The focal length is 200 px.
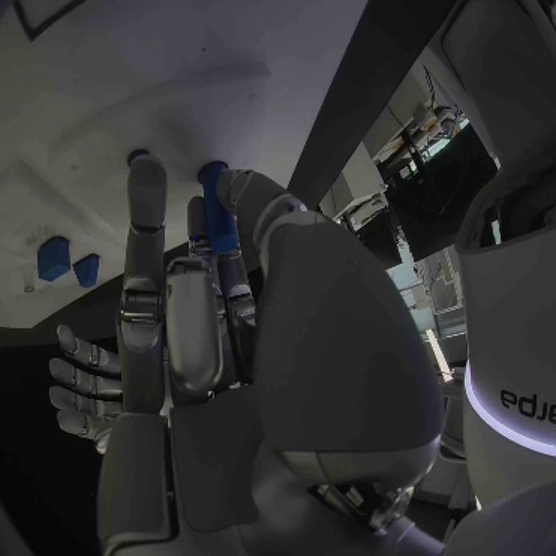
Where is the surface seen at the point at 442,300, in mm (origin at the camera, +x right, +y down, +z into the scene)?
(2772, 338, 2738)

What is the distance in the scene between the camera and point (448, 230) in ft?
2.529

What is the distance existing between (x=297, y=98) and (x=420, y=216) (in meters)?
1.135

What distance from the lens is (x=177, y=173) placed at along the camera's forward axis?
108 millimetres

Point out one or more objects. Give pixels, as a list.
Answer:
- small blue peg [218,213]

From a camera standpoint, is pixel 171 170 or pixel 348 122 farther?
pixel 348 122

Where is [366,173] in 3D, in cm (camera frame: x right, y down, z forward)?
(66.7, -62.1, 134.5)

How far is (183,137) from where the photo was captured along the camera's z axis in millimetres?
86

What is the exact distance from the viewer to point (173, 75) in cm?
6.1

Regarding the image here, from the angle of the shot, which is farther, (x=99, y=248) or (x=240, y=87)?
(x=99, y=248)

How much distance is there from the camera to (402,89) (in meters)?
0.629

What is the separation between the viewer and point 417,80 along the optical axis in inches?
21.82

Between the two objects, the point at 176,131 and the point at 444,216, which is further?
the point at 444,216

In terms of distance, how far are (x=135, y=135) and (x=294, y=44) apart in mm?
84

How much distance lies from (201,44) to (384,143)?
1.037 meters

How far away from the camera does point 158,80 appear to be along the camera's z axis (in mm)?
58

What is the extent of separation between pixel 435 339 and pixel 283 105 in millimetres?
4150

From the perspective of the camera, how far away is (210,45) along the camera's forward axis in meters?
0.058
